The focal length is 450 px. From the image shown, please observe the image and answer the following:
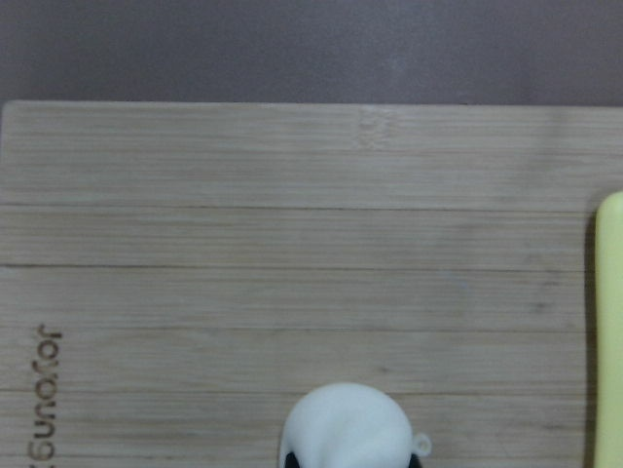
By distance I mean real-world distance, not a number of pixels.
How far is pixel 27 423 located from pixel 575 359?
0.202 metres

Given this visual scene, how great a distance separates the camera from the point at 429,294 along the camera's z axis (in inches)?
6.65

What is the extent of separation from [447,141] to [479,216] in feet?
0.104

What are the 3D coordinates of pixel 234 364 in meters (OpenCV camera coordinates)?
(-0.029, 0.048, 0.165)

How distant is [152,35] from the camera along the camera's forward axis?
194 mm

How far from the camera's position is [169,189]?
171mm

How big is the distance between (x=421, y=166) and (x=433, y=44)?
0.203 feet

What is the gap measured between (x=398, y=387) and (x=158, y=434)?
0.089 metres

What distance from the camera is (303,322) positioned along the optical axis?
16.7 cm

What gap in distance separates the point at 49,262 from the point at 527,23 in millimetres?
221

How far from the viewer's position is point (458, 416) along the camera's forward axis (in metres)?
0.165

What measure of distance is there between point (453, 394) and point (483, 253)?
54mm

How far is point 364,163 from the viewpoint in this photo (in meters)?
0.174

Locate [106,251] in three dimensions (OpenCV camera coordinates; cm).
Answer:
(-7.7, 0.7, 16.8)

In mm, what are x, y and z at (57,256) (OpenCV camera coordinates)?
(-95, 9, 168)

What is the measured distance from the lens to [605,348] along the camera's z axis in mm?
161

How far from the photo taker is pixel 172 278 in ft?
0.551

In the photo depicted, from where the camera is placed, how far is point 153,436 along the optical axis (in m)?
0.162
